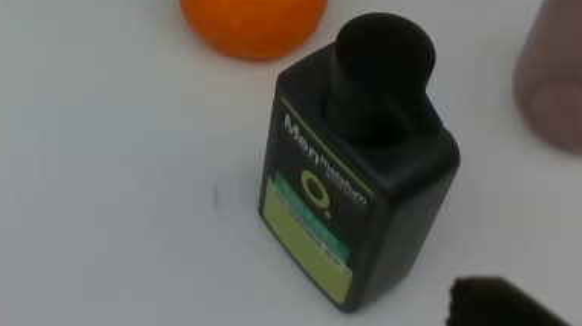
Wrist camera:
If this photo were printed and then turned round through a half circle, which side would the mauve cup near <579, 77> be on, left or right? Left.
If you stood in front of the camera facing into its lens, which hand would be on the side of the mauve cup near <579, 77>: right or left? Left.
